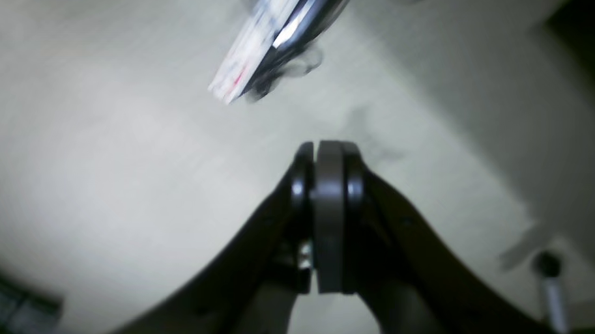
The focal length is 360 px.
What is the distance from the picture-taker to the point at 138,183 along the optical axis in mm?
309

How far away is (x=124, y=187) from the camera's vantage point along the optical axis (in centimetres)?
31.3

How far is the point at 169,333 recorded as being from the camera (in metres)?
0.05

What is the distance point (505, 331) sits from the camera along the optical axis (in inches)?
1.97

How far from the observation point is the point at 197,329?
0.05 m

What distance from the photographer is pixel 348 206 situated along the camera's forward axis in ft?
0.30
